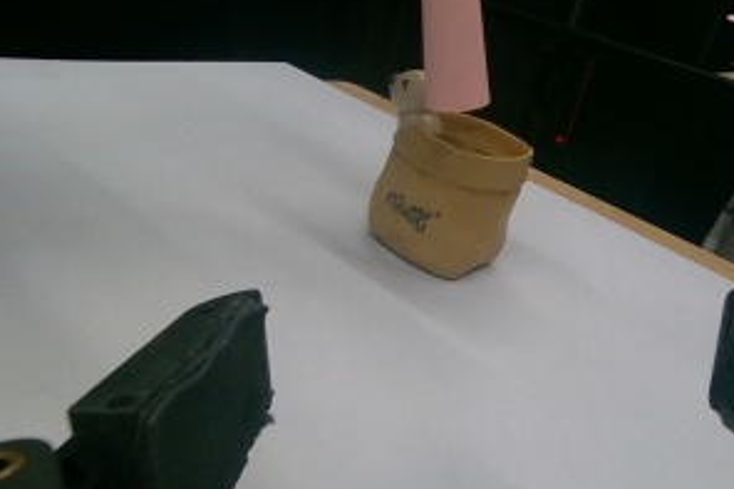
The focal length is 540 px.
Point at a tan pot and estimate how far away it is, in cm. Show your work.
Pixel: (452, 179)
Edges: (385, 168), (507, 216)
Apparent size = √((507 − 385)² + (216 − 168)²) = 131 px
Physical size ≈ 7.5 cm
Distance = focal length × physical size / apparent size = 540 × 7.5 / 131 = 30.9 cm
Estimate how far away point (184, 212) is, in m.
0.311
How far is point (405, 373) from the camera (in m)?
0.240
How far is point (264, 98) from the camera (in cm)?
51.9
